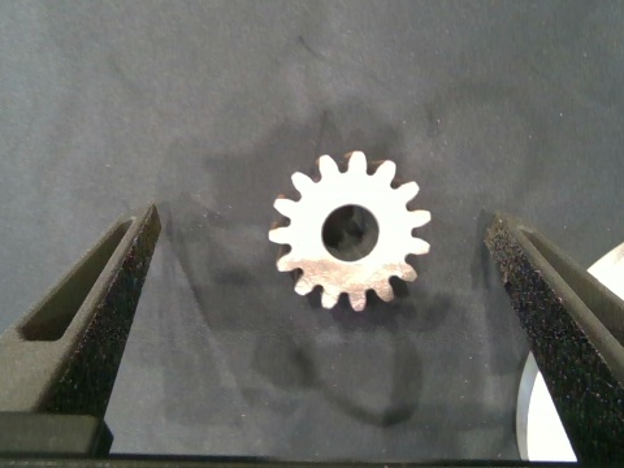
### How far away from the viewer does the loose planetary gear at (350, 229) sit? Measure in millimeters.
136

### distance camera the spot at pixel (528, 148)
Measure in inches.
5.4

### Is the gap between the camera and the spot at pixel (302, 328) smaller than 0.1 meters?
No

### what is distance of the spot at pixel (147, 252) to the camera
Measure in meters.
0.115

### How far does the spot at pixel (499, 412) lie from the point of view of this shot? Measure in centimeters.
15.0

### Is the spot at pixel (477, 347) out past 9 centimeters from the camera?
Yes

